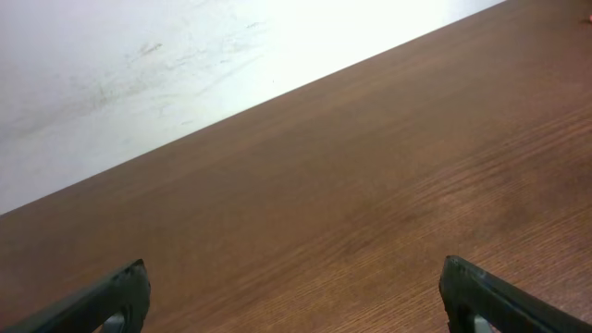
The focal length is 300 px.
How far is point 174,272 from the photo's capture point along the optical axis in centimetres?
33.2

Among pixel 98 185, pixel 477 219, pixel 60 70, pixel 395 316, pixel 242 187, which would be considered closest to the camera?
pixel 395 316

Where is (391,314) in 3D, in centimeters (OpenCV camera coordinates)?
(7.4, 11.6, 23.4)

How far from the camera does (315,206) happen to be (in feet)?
1.148

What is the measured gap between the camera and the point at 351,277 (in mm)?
268

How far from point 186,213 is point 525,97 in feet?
1.583

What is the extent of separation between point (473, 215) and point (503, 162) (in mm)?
85

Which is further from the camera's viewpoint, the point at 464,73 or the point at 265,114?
the point at 265,114

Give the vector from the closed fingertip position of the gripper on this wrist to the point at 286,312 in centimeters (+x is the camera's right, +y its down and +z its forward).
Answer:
(-0.8, 9.2, 16.5)

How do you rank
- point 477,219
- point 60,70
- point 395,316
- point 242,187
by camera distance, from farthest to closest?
point 60,70, point 242,187, point 477,219, point 395,316

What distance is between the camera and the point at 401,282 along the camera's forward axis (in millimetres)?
251

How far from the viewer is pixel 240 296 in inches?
11.17

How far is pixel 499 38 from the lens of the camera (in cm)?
55.5

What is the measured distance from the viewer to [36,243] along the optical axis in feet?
1.492

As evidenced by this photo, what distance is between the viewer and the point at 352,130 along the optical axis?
45.1 centimetres

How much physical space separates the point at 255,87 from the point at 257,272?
0.409 meters

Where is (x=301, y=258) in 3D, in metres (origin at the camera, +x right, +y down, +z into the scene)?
(0.004, 0.091, 0.299)

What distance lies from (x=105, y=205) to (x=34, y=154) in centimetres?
18.9

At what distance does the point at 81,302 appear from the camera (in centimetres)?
6.7

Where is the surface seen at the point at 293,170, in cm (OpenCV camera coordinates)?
(-0.5, 0.5, 41.6)

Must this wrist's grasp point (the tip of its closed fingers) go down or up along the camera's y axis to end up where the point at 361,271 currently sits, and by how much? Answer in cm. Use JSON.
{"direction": "down", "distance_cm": 6.0}

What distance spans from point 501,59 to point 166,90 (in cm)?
58.6

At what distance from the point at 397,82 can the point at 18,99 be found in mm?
636

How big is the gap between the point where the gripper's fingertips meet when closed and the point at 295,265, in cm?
20.8

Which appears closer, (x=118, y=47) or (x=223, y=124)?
(x=118, y=47)

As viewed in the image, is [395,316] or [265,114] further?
[265,114]

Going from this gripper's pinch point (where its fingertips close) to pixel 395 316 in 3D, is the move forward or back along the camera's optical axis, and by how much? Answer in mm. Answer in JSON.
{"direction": "forward", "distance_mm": 136}
